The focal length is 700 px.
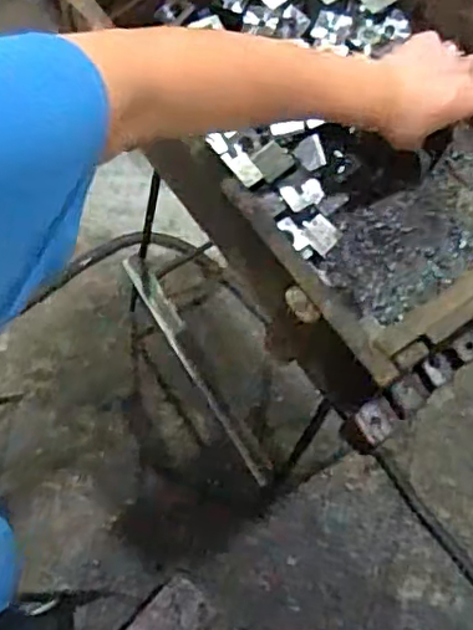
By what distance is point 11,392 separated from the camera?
49.46 inches

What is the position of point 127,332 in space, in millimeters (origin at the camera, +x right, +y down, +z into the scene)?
(-210, 32, 1324)

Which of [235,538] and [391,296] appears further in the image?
[235,538]

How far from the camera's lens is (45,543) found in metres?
1.191

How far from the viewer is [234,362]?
1339 mm

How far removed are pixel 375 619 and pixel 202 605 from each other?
0.330 metres

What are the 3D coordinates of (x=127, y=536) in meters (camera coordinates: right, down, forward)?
(-0.191, 0.379, 1.220)

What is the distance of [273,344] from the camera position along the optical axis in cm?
132.3

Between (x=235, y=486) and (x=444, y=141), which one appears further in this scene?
(x=235, y=486)

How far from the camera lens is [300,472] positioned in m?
1.252

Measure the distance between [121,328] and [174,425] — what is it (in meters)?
0.210

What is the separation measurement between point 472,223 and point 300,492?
737mm

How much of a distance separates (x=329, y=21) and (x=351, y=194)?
0.151 m

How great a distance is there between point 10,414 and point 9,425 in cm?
2.0

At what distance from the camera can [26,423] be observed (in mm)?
1234

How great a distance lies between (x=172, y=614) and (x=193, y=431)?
1.061ft

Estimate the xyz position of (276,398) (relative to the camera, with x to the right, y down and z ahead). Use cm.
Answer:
(6.9, 15.1, 131.1)

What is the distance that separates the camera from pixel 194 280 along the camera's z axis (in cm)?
135.0

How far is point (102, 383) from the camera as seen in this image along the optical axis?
1284 mm

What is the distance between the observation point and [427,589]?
123.6 centimetres
